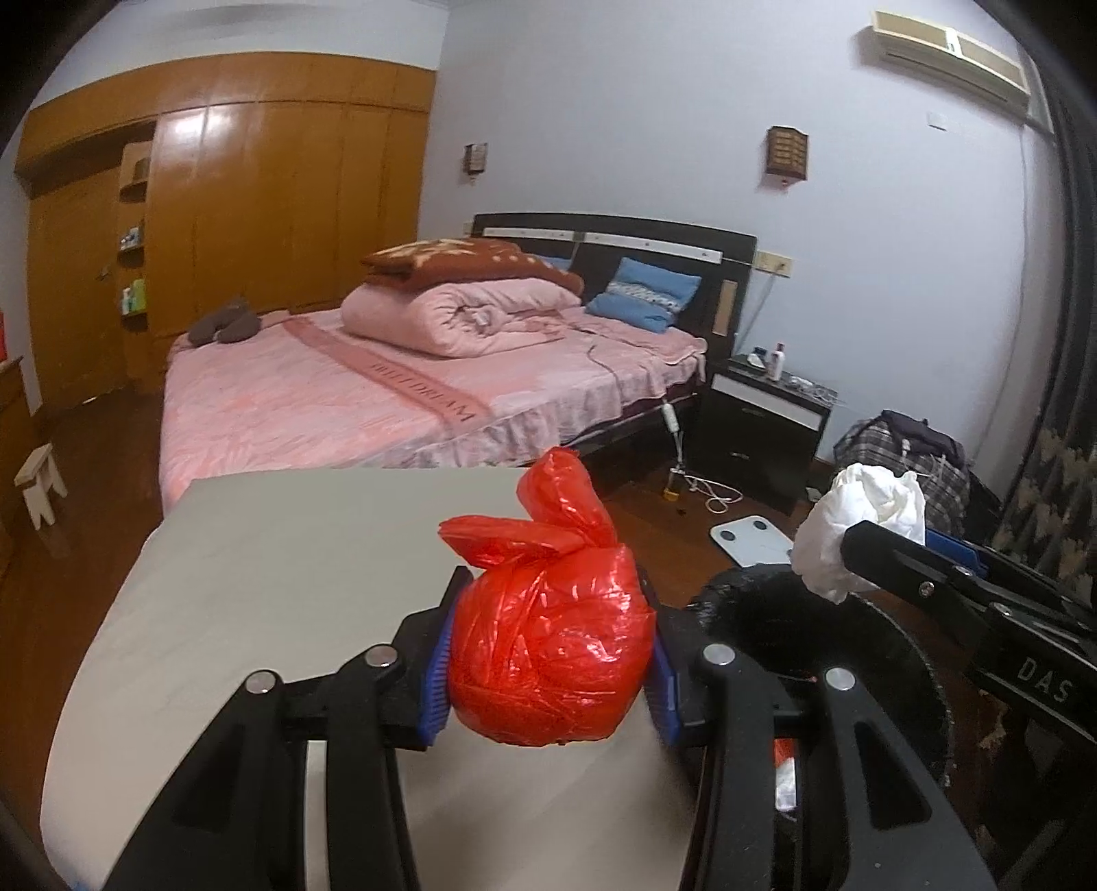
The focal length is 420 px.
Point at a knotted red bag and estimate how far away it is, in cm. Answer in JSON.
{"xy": [554, 632], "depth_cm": 8.2}
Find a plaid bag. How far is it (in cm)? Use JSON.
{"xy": [866, 443], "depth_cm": 123.3}
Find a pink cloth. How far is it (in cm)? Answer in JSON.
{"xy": [466, 320], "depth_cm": 120.4}
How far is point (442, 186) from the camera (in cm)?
271.6
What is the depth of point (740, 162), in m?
1.395
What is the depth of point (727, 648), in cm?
7.6
